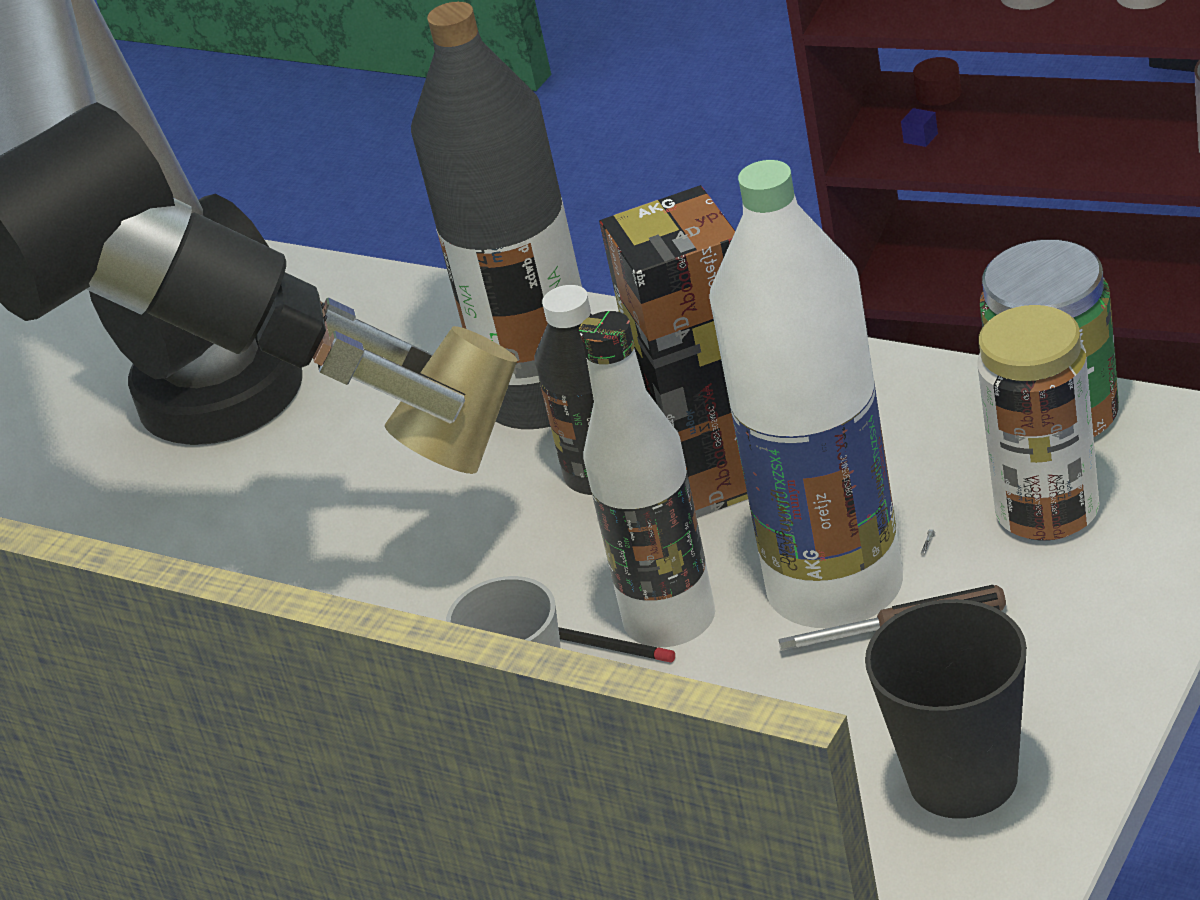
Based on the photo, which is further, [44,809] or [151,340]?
[151,340]

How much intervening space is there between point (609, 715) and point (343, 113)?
9.533 feet

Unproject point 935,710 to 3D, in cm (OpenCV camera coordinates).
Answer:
(18.3, 14.2, 149.3)

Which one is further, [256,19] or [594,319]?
[256,19]

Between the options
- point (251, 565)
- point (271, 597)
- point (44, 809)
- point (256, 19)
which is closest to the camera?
point (271, 597)

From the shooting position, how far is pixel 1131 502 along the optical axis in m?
1.75

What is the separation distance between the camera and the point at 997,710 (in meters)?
1.50

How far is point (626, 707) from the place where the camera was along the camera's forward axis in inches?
45.47

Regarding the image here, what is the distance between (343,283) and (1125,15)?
102.2cm

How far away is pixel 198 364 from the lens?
1.96 metres

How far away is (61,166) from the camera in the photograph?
1626 mm

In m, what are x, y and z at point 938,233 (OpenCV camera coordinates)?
(0.389, -0.249, 3.139)

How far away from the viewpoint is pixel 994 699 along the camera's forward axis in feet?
4.91

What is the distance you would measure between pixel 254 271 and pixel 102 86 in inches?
11.46

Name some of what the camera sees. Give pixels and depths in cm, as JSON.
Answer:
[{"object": "box", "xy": [680, 330], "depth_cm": 172.5}, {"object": "jar", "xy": [1038, 422], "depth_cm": 166.8}]

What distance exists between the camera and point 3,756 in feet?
4.73

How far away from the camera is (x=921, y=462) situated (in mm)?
1818

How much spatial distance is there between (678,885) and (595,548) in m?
0.60
